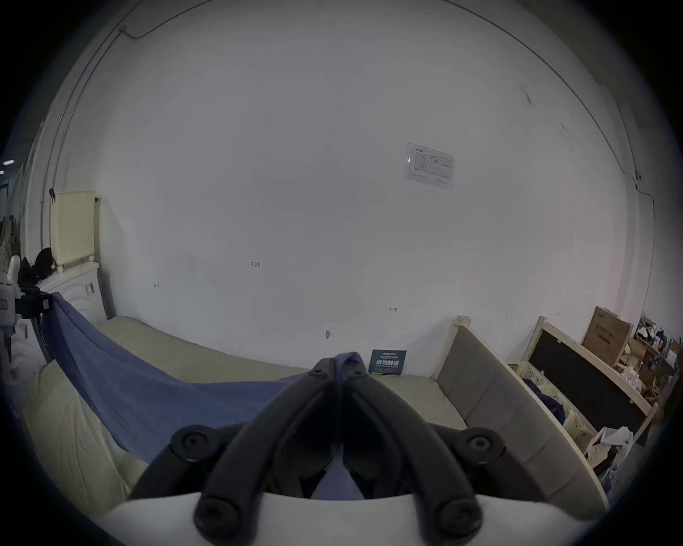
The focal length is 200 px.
camera to point (x=386, y=274) distance pls
I need it in centimetres.
81.6 centimeters

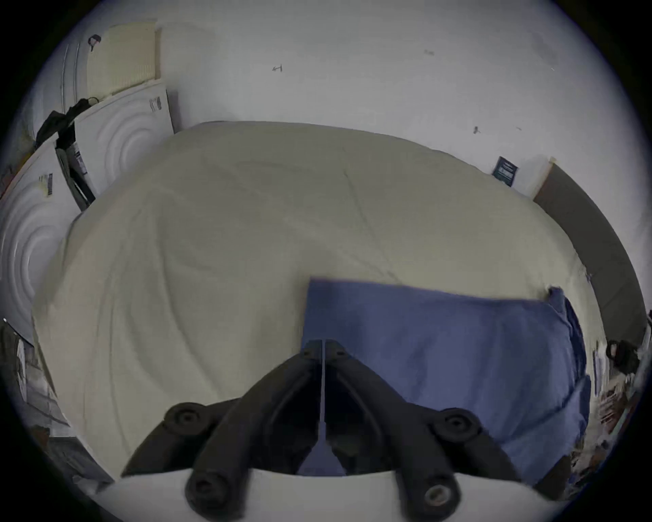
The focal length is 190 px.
camera to point (x=237, y=307) distance pls
I need it in centimetres.
17.6 centimeters

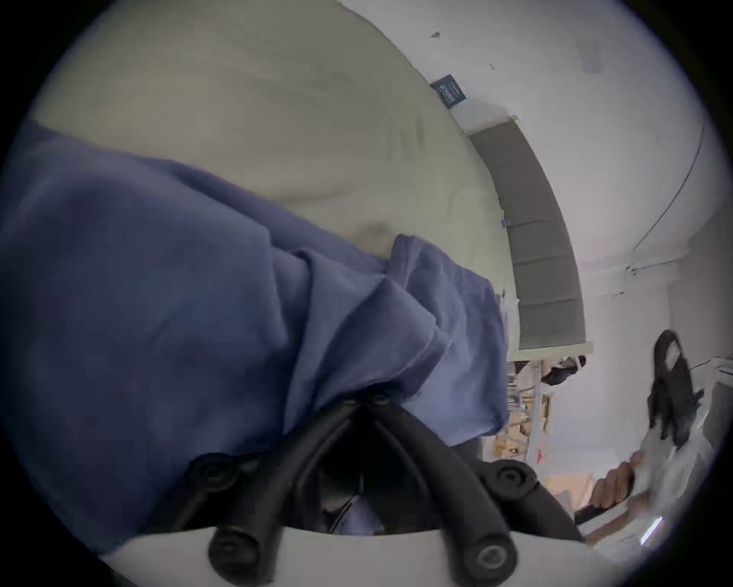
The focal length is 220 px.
camera to point (x=513, y=292) distance pls
I need it in centimetres.
66.8 centimeters

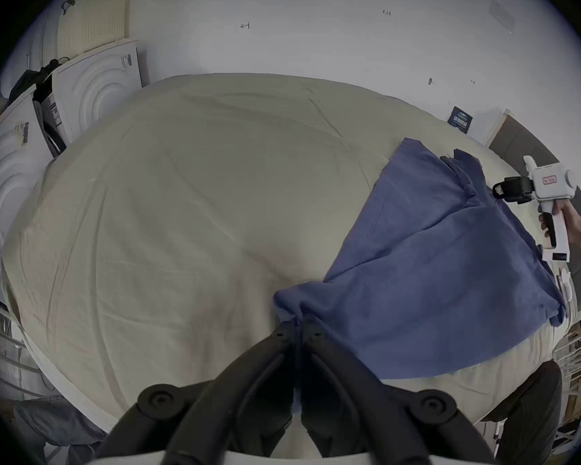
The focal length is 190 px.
camera to point (x=221, y=331) distance pls
I need it in centimetres.
12.1 centimeters

